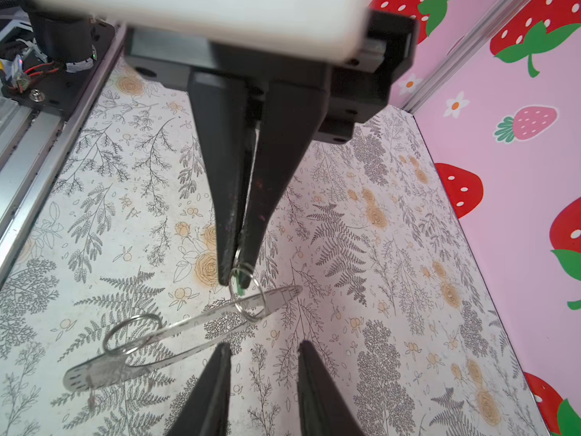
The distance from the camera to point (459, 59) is 0.69m.
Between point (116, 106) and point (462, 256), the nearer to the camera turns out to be point (116, 106).
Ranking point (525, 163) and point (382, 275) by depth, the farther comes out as point (525, 163).
